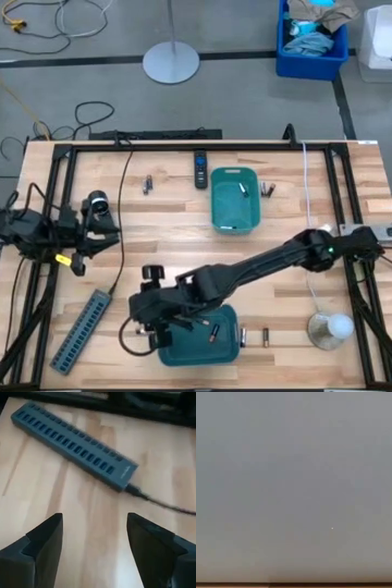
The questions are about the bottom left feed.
I'm about to grab the long grey power strip at column 74, row 445. How wide is it? Reply in plain English.
Answer: 5.1 centimetres, roughly.
Find the depth of the long grey power strip at column 74, row 445. Reply in plain English.
Answer: Roughly 28.3 centimetres.
